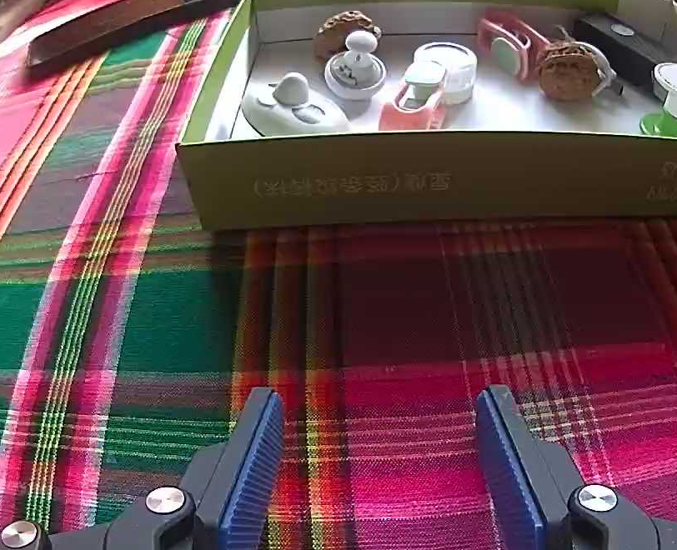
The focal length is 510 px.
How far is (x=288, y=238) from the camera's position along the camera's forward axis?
0.543 feet

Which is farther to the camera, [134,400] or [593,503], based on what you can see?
[134,400]

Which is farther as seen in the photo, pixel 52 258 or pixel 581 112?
pixel 581 112

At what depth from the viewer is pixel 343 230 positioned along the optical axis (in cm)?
16.6

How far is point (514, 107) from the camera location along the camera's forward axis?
204mm

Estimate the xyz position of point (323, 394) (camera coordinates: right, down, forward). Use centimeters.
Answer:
(-0.4, 3.1, 13.1)

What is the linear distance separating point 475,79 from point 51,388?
0.212 m

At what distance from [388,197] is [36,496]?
136 millimetres

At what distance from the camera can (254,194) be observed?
15.4 cm

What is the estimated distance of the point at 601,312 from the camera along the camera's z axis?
0.139 metres

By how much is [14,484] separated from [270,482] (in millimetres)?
82

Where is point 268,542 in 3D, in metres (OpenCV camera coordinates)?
(-0.017, 0.062, 0.108)

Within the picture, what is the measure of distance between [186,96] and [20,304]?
5.03 inches

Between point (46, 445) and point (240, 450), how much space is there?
0.244ft

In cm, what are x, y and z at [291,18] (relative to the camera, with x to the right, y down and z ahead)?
(-2.6, -13.3, 24.4)

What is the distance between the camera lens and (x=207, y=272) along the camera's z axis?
16.1 centimetres

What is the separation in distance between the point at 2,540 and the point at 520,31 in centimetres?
27.2

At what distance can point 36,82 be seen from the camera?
0.884 ft

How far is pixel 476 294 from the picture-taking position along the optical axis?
5.80 inches

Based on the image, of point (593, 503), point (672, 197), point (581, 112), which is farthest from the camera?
point (581, 112)

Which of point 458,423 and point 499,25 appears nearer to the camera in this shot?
point 458,423

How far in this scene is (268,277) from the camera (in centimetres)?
15.7

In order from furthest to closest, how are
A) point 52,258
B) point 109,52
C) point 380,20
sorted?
point 109,52 > point 380,20 > point 52,258
